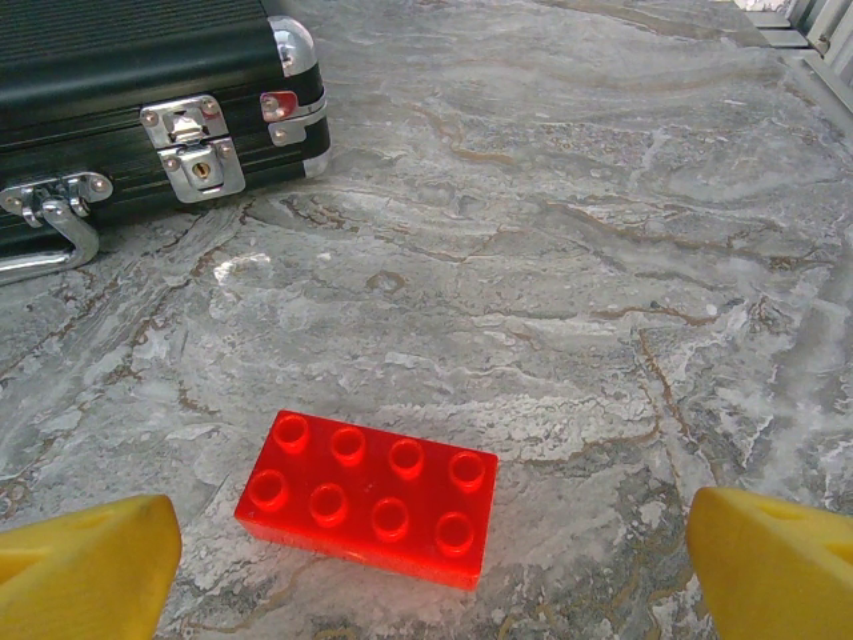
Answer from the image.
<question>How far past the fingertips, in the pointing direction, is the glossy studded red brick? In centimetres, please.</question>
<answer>about 3.1cm</answer>
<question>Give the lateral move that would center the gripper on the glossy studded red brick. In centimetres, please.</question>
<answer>left: 1.6cm</answer>
